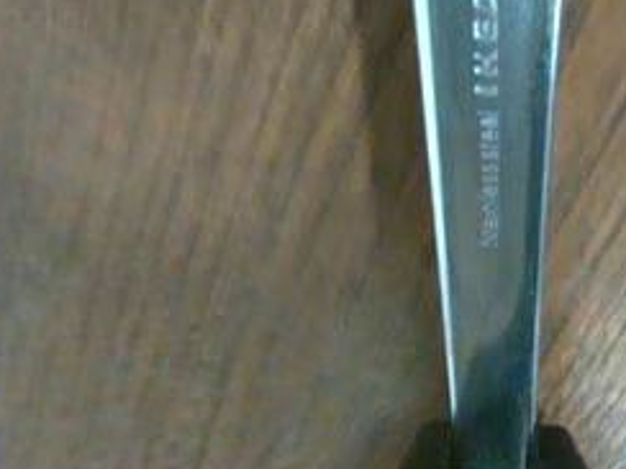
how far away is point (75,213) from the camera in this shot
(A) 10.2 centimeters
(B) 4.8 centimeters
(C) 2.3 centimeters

(A)

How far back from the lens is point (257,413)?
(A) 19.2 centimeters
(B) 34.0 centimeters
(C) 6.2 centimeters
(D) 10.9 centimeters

(D)

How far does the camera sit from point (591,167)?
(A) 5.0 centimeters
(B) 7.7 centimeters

(B)

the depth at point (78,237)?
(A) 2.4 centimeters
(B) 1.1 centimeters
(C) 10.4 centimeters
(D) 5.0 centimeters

(C)

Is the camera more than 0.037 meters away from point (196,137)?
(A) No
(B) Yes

(B)

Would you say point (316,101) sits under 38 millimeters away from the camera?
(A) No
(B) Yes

(A)

